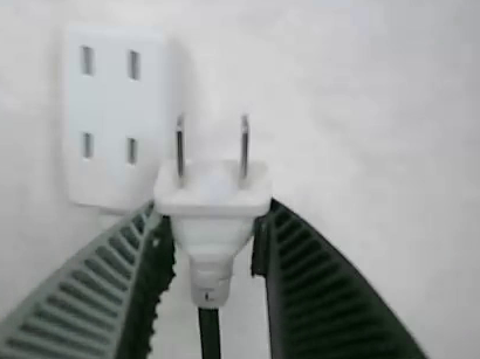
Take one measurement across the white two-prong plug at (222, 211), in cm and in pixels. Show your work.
True size ≈ 2.4 cm
Opposite edges: (161, 213), (266, 211)
Size in the image = √((266 − 161)² + (213 − 211)²) = 105 px
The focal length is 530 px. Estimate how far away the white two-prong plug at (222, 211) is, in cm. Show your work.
Depth = focal length × true size ÷ size in the image = 530 × 2.4 ÷ 105 = 12.1 cm
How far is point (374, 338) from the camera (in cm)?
8.6
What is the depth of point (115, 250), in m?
0.109
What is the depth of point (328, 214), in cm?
15.7
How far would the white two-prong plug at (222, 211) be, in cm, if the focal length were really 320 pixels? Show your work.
Depth = focal length × true size ÷ size in the image = 320 × 2.4 ÷ 105 = 7.3 cm
